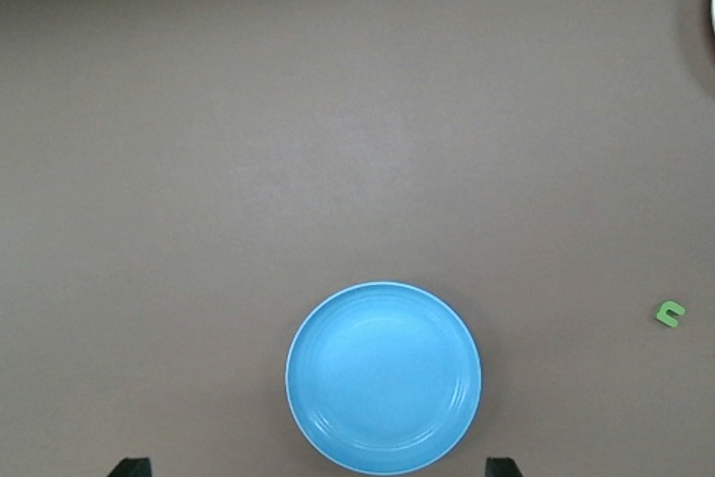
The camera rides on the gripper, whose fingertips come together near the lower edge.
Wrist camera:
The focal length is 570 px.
Operator: Determine how far the end effector tips are from the blue plate at pixel (384, 378).
Robot: Around 428 mm to the blue plate at pixel (384, 378).
